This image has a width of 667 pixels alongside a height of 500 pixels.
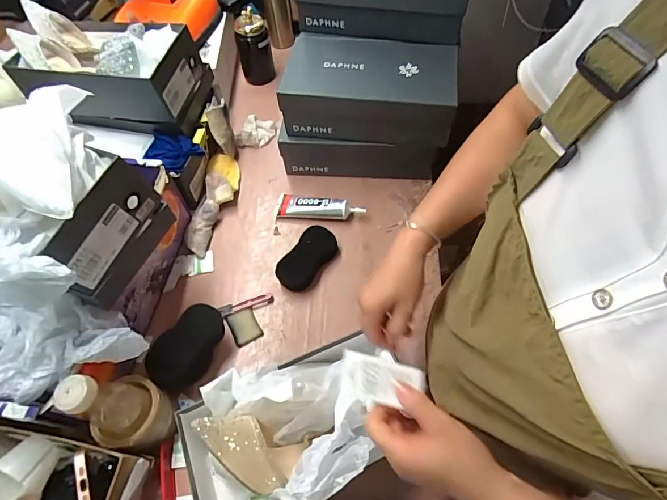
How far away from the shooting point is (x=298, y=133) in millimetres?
738

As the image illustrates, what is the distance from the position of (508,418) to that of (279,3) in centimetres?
103.9

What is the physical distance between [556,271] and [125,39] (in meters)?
0.741

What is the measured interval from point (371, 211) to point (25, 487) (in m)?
0.643

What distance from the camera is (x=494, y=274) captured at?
0.318 m

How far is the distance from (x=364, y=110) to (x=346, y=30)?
18.9cm

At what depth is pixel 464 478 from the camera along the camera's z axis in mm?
333

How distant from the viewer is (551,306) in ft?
0.858

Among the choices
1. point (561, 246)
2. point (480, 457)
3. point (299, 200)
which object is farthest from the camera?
point (299, 200)

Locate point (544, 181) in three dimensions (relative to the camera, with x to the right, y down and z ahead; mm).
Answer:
(143, -47, 269)

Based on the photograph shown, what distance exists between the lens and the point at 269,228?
76.3cm

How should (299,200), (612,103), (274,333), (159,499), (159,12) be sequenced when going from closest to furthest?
(612,103)
(159,499)
(274,333)
(299,200)
(159,12)

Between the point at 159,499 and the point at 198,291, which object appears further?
the point at 198,291

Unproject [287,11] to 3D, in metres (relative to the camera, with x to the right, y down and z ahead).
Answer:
(-0.117, -0.613, 1.020)

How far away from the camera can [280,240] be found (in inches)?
29.29

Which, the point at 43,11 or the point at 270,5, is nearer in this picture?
the point at 43,11

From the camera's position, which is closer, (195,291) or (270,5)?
(195,291)

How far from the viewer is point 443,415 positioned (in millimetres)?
351

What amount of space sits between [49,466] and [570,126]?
26.59 inches

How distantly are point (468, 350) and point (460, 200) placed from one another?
16.9cm

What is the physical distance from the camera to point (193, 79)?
0.739 m

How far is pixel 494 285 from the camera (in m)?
0.319

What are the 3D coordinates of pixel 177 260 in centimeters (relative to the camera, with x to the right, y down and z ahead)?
(-28.9, 1.9, 73.4)
